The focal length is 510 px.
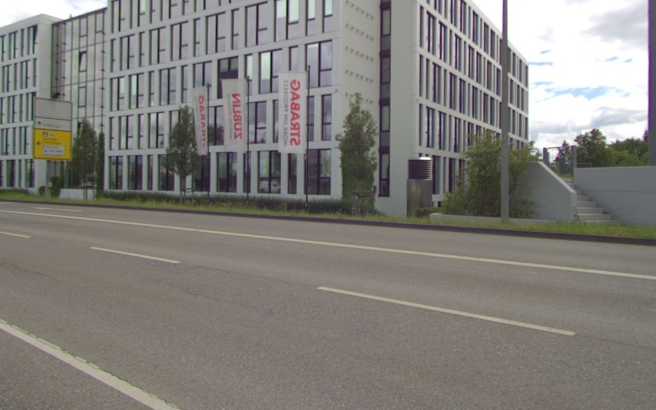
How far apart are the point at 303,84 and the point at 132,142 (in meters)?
24.0

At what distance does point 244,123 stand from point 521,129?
51.0m

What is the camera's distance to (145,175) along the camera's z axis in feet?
139

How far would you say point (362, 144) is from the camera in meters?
23.3

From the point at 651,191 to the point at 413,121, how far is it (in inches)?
826

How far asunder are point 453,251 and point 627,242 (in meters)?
3.55

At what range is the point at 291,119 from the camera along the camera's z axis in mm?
24915

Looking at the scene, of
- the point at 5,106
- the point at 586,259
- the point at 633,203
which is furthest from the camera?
the point at 5,106

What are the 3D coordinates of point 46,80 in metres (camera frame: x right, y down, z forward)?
(-30.14, -12.95, 51.63)

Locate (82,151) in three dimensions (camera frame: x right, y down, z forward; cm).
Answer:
(-1884, -401, 3760)

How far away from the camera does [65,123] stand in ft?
95.9

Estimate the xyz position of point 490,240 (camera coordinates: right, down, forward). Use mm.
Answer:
(3268, 686, 10535)

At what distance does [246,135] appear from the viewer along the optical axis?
2769cm

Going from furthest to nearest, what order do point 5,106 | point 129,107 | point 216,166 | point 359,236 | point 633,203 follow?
point 5,106, point 129,107, point 216,166, point 633,203, point 359,236

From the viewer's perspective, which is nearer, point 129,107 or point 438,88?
point 438,88

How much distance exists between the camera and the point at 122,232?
43.1 feet

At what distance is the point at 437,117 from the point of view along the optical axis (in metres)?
39.9

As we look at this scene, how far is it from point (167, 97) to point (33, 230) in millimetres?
28911

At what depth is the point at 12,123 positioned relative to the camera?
5399cm

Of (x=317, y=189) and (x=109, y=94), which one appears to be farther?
(x=109, y=94)

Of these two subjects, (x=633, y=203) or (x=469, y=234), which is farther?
(x=633, y=203)

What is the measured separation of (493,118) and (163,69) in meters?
34.9

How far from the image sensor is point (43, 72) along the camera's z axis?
168ft
